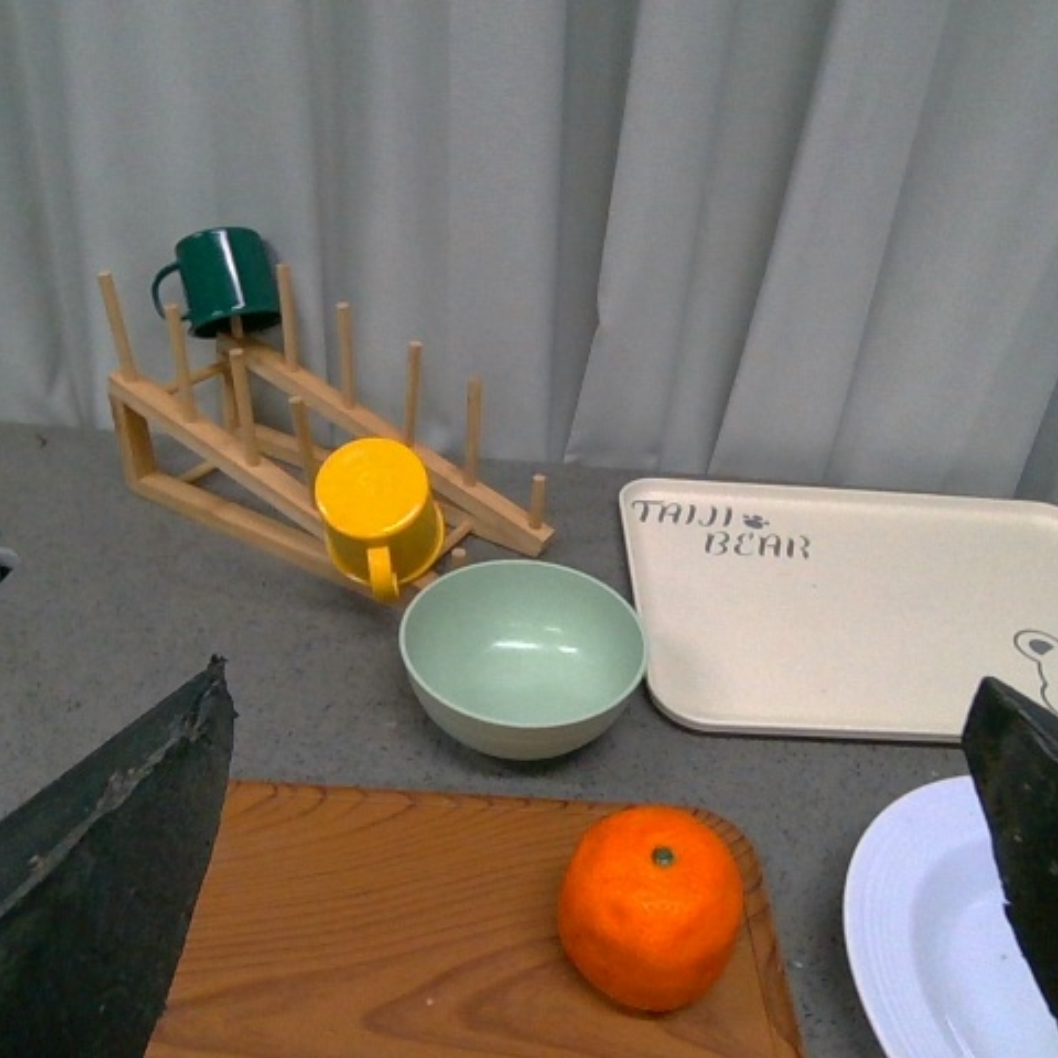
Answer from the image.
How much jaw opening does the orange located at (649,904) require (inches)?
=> Approx. 2.7 inches
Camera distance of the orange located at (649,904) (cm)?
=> Approx. 32.8 centimeters
